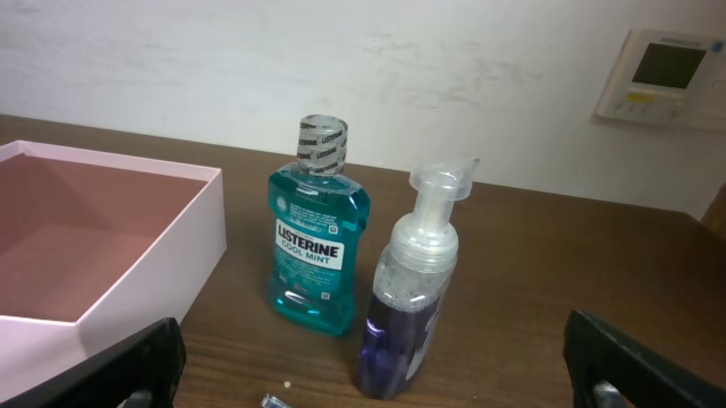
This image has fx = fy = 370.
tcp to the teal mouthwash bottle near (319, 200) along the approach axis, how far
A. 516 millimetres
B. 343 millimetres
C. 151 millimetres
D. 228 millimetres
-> C
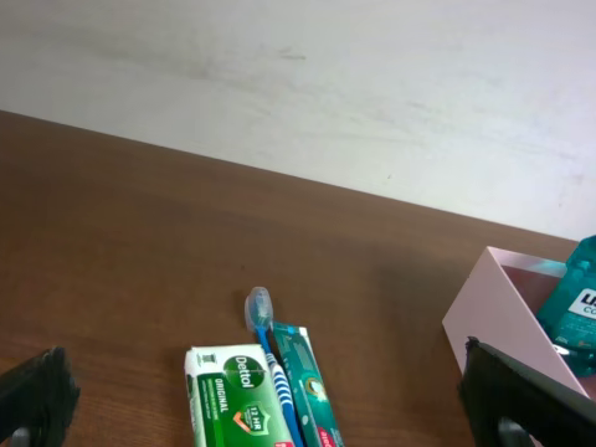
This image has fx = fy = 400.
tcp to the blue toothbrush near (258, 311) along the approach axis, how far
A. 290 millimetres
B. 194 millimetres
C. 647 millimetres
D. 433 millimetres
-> B
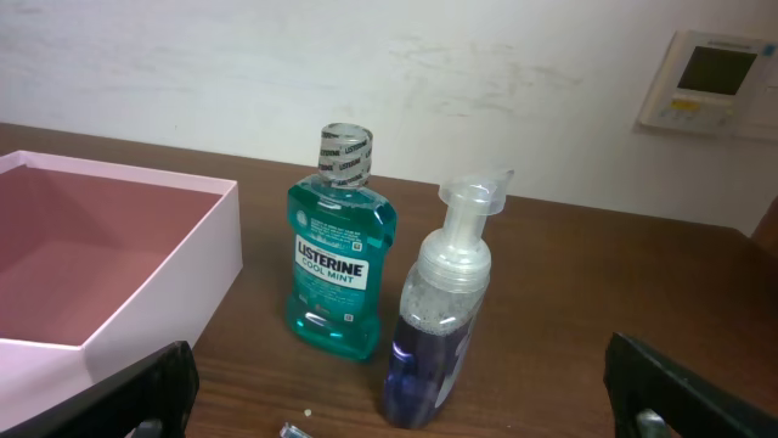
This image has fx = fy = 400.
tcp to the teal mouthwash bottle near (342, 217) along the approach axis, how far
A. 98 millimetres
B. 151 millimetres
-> B
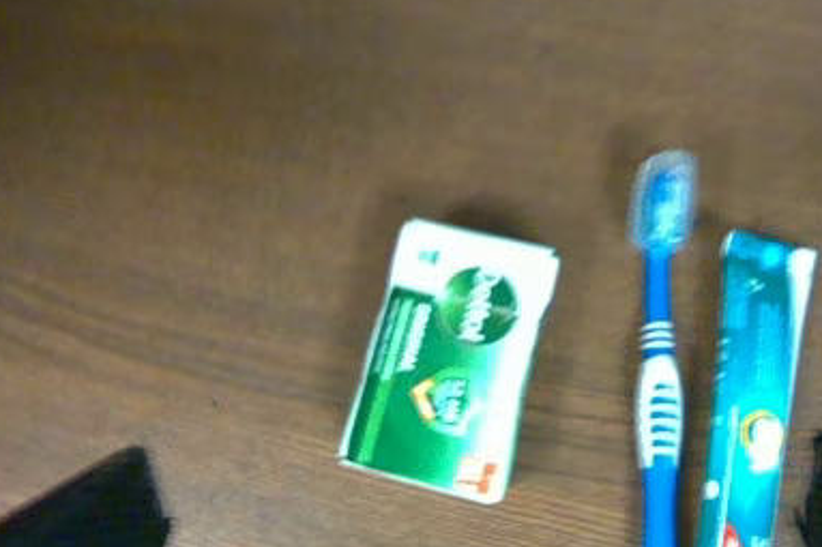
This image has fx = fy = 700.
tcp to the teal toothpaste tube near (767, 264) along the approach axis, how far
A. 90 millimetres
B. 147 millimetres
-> B
